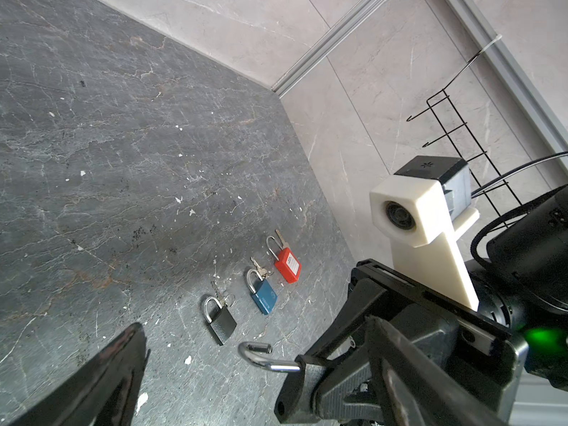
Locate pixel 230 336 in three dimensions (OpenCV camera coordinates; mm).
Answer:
(-70, 146, 308)

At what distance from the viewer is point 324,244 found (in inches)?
24.50

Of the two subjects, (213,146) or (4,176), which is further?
(213,146)

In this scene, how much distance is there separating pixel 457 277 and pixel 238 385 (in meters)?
0.26

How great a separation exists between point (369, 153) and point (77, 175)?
2.293ft

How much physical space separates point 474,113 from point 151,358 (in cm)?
77.2

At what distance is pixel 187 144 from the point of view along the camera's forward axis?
37.4 centimetres

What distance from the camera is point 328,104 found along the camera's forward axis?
77.6 centimetres

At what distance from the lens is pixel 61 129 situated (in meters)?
0.23

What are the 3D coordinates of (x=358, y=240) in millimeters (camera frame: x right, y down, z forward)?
(227, 78, 780)

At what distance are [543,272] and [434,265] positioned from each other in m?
0.07

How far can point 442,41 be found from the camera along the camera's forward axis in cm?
61.8

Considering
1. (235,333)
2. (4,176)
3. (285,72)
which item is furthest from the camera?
(285,72)

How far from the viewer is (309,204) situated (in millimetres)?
652

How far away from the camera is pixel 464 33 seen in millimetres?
594

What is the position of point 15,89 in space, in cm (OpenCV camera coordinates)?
(-27.3, -11.7, 21.2)

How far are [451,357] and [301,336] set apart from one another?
29.0 centimetres

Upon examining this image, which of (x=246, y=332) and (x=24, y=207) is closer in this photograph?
(x=24, y=207)

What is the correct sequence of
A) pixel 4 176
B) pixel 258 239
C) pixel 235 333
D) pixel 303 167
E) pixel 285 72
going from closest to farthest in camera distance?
pixel 4 176 → pixel 235 333 → pixel 258 239 → pixel 303 167 → pixel 285 72

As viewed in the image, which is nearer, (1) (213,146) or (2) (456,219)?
(2) (456,219)

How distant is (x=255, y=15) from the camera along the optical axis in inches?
21.39

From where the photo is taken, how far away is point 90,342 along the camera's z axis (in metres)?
0.20

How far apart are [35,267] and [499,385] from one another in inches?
12.68
